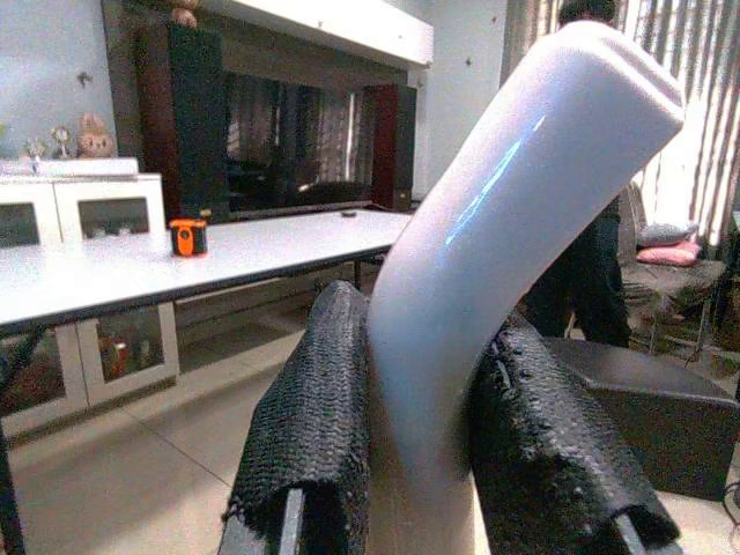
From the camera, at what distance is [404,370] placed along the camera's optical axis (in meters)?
0.073

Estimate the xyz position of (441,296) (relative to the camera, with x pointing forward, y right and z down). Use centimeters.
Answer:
(7.0, 1.1, 0.4)

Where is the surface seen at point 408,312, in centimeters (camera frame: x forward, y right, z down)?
(7.2, 0.6, 0.6)

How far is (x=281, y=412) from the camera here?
60 mm

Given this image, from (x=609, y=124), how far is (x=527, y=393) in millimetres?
39

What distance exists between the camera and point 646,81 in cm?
6.6

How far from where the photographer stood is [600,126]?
65mm

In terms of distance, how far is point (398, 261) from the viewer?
7.6 cm

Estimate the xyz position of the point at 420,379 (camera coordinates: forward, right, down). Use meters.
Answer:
(0.072, 0.008, 0.016)

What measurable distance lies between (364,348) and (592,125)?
1.85 inches

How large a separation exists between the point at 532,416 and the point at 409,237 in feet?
0.107

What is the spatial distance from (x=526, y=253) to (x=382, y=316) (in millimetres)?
24

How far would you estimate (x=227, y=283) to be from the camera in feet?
2.891

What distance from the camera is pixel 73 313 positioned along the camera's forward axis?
699mm

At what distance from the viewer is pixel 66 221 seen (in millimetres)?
1350

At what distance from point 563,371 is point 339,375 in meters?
0.034

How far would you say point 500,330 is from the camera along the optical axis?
75 millimetres
